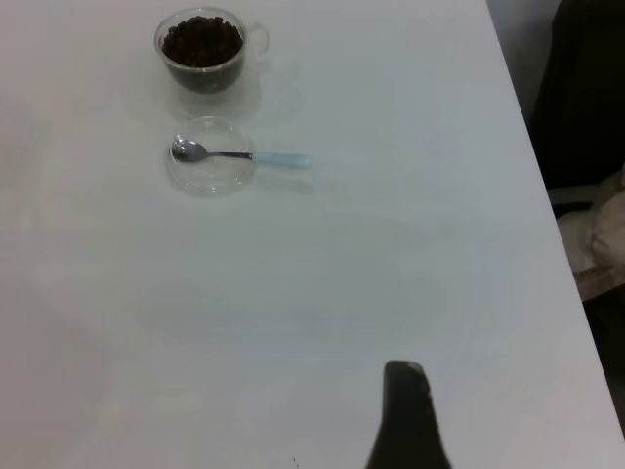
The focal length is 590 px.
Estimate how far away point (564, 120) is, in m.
0.981
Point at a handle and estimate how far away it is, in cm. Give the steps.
Pixel: (291, 160)
Endpoints: (253, 160), (312, 160)
Apparent size = 312 - 253 = 59 px
Actual size ≈ 5.7 cm
Distance from the camera = focal length · actual size / apparent size = 590 · 5.7 / 59 = 57.0 cm
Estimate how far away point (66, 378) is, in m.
0.461
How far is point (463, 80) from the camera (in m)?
0.636
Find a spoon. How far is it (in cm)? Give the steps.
Pixel: (186, 150)
Endpoints: (171, 149), (308, 167)
Apparent size = √((308 - 171)² + (167 - 149)²) = 138 px
Actual size ≈ 13.4 cm
Distance from the camera = focal length · actual size / apparent size = 590 · 13.4 / 138 = 57.3 cm
